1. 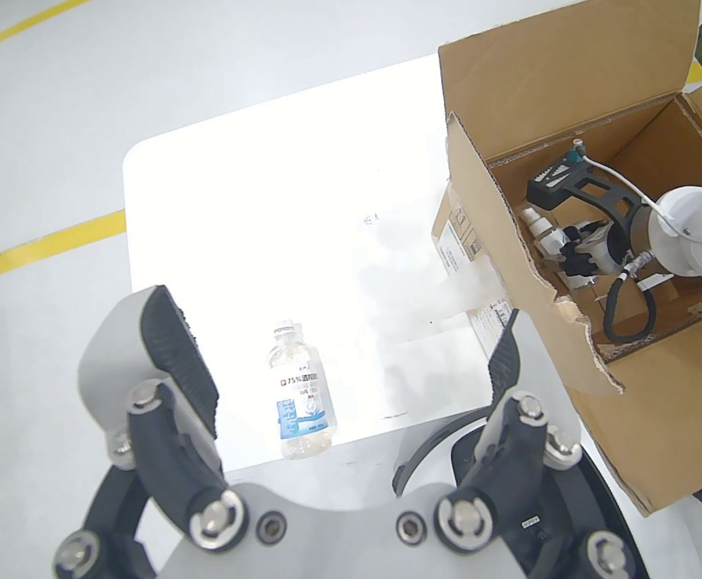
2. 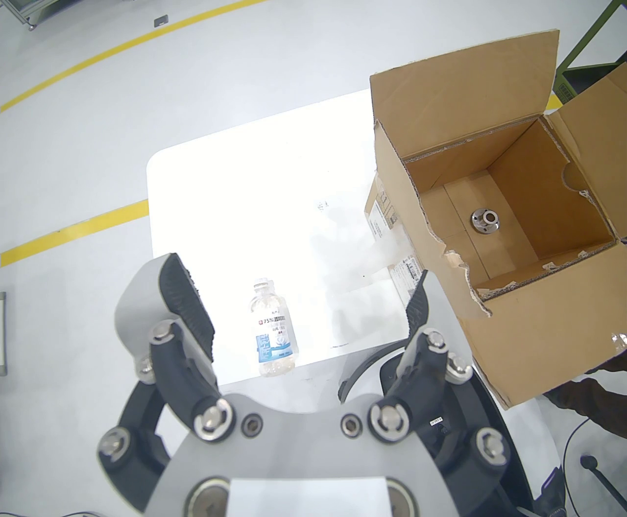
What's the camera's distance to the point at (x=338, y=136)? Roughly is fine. Its depth is about 500 millimeters.
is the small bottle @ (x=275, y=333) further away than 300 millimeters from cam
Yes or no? Yes
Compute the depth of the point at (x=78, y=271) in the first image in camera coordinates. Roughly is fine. That's 562 millimeters.
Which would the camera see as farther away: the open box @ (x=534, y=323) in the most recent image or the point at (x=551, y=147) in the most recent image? That would be the point at (x=551, y=147) in the most recent image.
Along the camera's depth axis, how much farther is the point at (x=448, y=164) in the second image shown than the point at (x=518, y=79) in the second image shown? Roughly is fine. Around 123 millimeters, I think.
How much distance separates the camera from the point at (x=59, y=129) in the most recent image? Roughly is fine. Close to 641 millimeters.
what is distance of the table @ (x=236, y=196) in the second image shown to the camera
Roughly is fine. Roughly 497 millimeters.
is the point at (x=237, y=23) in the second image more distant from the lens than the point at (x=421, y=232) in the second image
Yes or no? Yes
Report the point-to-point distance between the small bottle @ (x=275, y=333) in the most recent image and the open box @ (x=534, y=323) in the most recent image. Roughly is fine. ~363 millimeters
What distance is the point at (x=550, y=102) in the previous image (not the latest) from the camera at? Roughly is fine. 339 millimeters or so.
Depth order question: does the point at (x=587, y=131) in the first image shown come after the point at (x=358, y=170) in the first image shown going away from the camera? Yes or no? No
